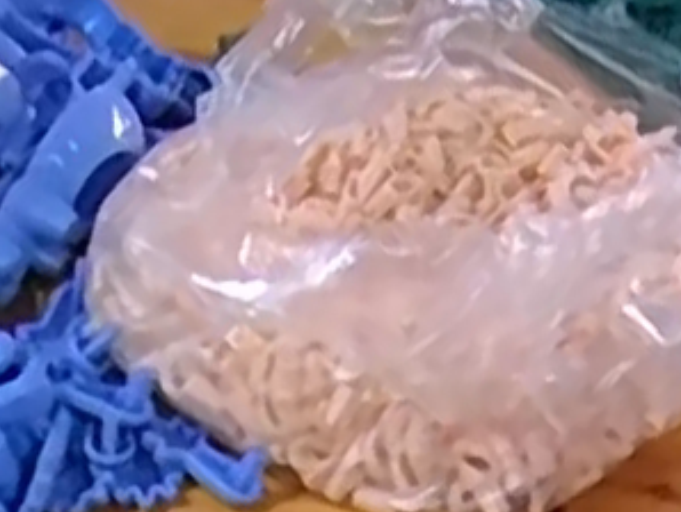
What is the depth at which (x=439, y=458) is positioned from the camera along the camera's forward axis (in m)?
0.406

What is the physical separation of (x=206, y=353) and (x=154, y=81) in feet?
0.662

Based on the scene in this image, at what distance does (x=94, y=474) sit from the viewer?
0.421 meters

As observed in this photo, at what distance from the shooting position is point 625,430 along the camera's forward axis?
41.6 cm

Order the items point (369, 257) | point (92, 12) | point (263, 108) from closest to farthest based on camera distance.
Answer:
point (369, 257) < point (263, 108) < point (92, 12)

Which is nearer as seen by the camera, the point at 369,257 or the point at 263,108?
the point at 369,257

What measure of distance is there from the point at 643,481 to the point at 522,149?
0.480 ft

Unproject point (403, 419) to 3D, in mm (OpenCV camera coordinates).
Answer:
(18, 46, 405)

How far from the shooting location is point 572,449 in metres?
0.412

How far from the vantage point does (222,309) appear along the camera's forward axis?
0.402 meters

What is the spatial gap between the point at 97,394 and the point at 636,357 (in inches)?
6.19

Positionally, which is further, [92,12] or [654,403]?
[92,12]

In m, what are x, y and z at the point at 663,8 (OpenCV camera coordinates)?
(0.233, -0.179, 1.039)

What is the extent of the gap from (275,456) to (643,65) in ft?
0.644

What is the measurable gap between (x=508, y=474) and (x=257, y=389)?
0.075 metres

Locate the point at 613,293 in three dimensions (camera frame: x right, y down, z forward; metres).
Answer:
(0.083, 0.011, 0.438)

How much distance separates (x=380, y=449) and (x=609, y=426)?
67 mm

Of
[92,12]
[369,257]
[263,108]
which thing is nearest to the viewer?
[369,257]

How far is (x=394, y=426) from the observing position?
1.333 feet

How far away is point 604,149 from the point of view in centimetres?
51.7

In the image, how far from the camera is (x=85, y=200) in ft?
1.595

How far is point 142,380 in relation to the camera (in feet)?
1.409
